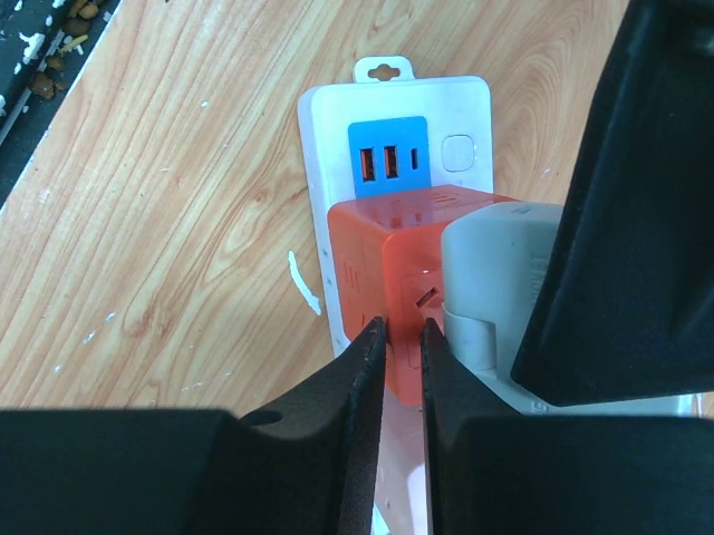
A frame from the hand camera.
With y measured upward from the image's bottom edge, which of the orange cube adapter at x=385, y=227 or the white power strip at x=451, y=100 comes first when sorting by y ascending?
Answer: The orange cube adapter
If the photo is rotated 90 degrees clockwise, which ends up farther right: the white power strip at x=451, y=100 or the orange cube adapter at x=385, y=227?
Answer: The white power strip
